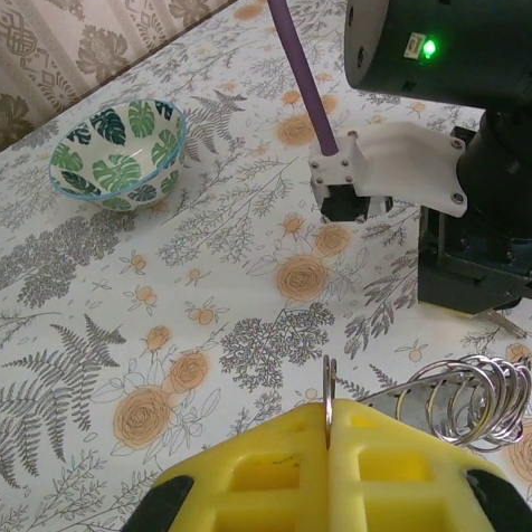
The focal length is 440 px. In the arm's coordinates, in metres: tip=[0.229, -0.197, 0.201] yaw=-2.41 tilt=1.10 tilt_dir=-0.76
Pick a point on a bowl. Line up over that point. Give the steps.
Bowl: at (117, 162)
Where the gripper would land: (376, 521)
Offset right in the image ≈ -0.225 m
Offset up in the image ≈ 0.303 m
Image right, in the arm's axes = (cos(yaw), sin(yaw)) = (cos(-2.41), sin(-2.41)) = (-0.744, -0.668)
Image up, in the arm's axes = (-sin(yaw), cos(yaw)) = (0.668, -0.744)
Move = offset right × image right + offset up × image up = -0.225 × (-0.744, -0.668) + 0.303 × (0.668, -0.744) = (0.370, -0.075) m
Goal = tip + move = (0.229, -0.197) + (0.370, -0.075) = (0.599, -0.272) m
Length of the move = √(0.370² + (-0.075)²) = 0.378 m
Lined up to begin with (within 0.02 m)? 0.378 ≥ 0.02, so no
